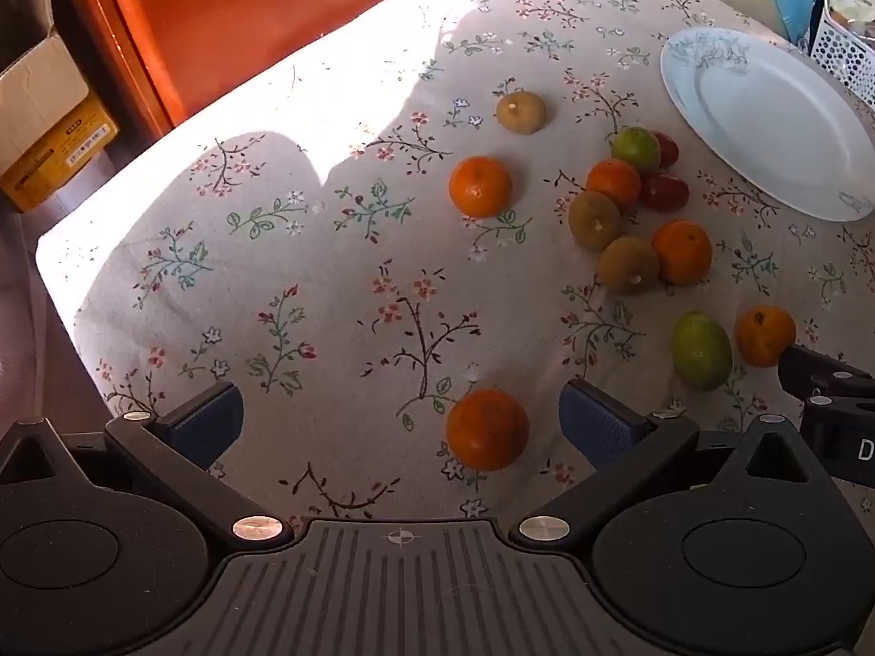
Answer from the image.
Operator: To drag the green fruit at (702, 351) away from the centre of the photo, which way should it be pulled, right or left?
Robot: right
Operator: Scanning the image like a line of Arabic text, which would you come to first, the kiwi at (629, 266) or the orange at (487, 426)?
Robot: the kiwi
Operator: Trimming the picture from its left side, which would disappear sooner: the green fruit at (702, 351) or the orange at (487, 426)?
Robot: the orange
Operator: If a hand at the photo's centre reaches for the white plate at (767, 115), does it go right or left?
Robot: right
